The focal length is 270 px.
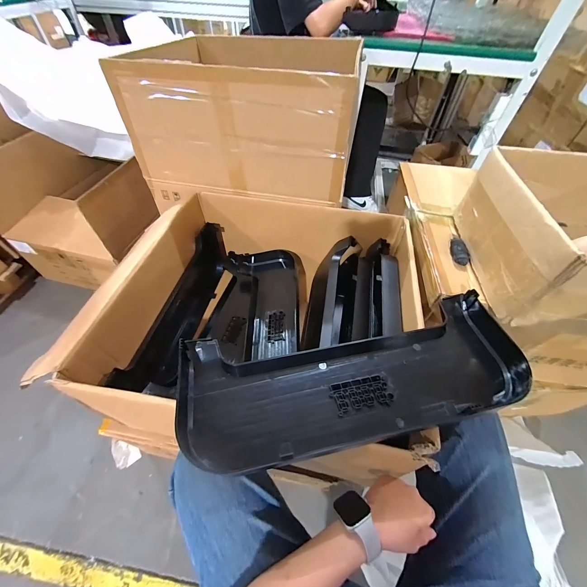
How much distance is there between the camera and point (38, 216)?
104.1 centimetres

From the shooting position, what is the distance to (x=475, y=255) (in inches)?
21.00

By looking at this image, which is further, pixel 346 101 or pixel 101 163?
pixel 101 163

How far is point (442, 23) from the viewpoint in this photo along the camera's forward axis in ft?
2.84

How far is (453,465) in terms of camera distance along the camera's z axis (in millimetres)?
411

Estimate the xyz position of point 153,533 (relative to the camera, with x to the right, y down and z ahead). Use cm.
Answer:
(-36.4, 62.6, 69.6)

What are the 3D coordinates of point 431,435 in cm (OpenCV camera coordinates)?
(18.7, 19.2, 36.1)

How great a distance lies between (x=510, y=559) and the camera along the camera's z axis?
353 mm

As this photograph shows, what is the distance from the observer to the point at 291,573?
305 millimetres

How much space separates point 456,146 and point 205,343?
2.11 meters

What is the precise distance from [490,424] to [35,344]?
4.665 feet

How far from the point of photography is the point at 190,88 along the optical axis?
57.7 centimetres

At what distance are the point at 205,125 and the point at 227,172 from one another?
4.25 inches

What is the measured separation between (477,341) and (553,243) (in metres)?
0.18

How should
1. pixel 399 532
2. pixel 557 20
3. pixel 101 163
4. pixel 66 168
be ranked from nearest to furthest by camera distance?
pixel 399 532
pixel 557 20
pixel 66 168
pixel 101 163

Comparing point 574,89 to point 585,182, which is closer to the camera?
point 585,182

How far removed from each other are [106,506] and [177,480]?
1.892 feet

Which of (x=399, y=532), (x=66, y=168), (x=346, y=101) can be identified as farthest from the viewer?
(x=66, y=168)

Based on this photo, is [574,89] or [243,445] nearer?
[243,445]

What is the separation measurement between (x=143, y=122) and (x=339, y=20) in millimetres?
703

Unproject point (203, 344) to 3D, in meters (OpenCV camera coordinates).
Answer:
(-0.139, 0.079, 0.412)

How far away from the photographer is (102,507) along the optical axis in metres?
0.72

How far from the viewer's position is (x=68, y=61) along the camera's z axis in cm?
116.3
